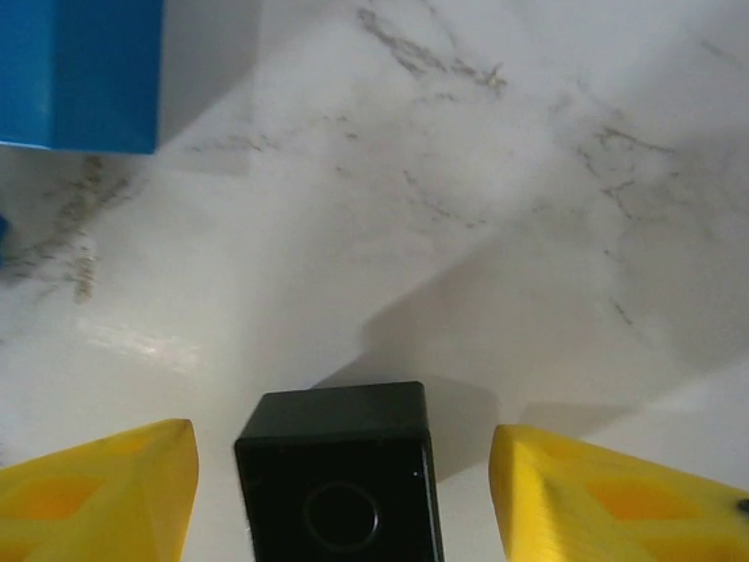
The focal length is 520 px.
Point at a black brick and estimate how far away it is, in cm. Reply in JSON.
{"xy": [338, 463], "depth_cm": 8.4}
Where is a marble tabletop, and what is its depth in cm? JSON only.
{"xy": [514, 126], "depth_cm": 9.5}
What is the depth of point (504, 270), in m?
0.099
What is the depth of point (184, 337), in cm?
10.8
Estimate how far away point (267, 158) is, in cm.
10.0
